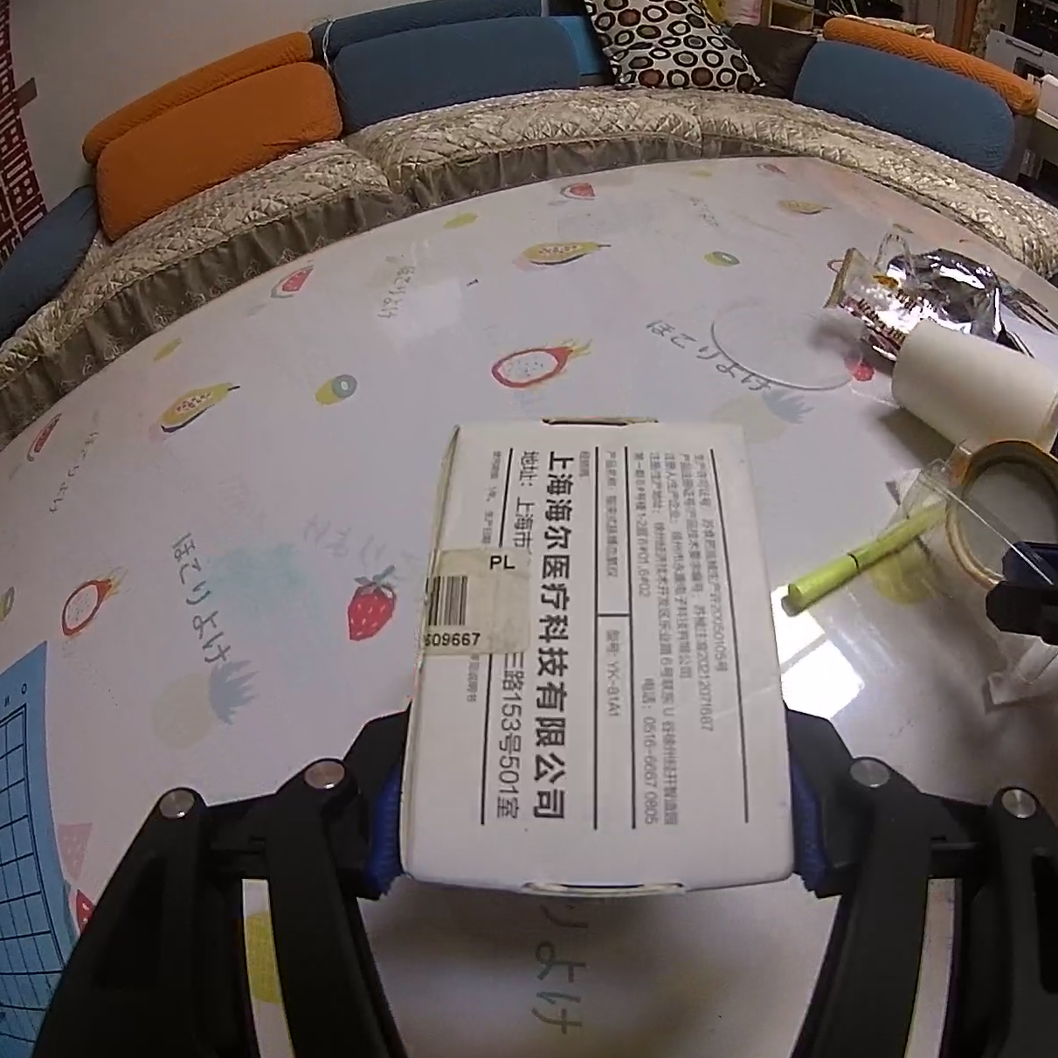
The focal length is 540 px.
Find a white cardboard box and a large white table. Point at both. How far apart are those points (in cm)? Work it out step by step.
White cardboard box: pixel (597, 642), depth ≈ 8.8 cm
Large white table: pixel (597, 285), depth ≈ 33.4 cm
Gap in the image plane ≈ 18.8 cm
Depth gap = 33.4 - 8.8 = 24.6 cm
Total distance = sqrt(gap in the image plane^2 + depth gap^2) = sqrt(18.8^2 + 24.6^2) = 31.0 cm
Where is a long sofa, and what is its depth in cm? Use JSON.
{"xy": [508, 144], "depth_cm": 86.3}
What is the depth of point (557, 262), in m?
0.356
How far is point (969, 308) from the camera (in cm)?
27.3
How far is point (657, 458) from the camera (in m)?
0.107
